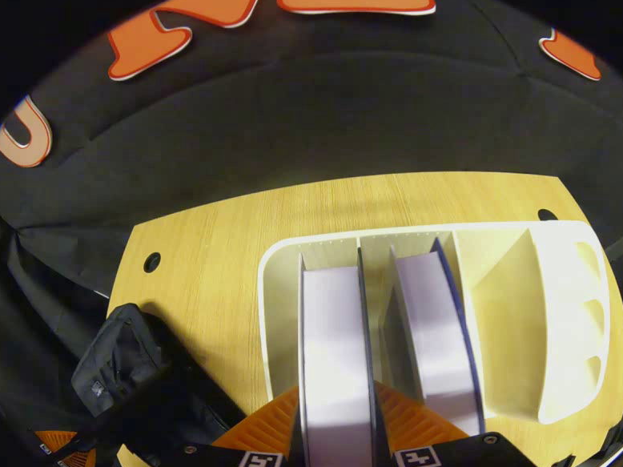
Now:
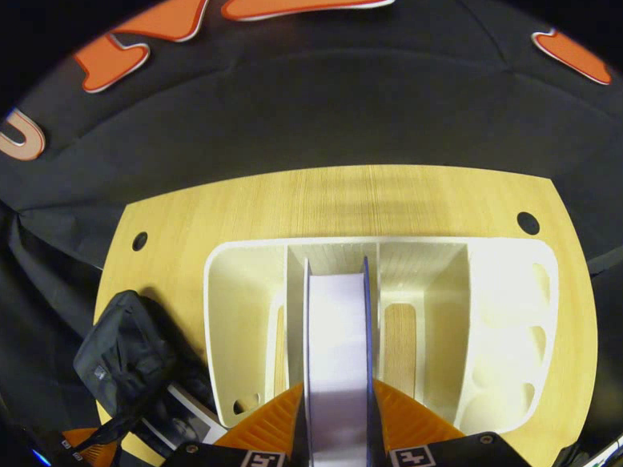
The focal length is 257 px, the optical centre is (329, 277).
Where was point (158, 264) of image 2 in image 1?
[175, 286]
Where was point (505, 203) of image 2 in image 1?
[524, 202]
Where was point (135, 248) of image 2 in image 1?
[147, 270]
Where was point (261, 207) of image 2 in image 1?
[288, 220]
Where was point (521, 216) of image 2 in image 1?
[541, 213]
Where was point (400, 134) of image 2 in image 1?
[426, 140]
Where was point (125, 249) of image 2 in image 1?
[135, 272]
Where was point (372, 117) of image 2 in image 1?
[402, 122]
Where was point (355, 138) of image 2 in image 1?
[384, 144]
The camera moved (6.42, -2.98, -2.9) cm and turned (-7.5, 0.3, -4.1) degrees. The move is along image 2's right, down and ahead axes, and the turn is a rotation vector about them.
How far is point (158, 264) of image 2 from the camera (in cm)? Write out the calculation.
Same point in image 1: (175, 286)
Lens distortion: too large to triangulate
Depth by eye ≈ 46.3 cm
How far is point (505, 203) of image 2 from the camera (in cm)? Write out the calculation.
Same point in image 1: (524, 202)
Lens distortion: too large to triangulate
Depth by eye ≈ 40.3 cm
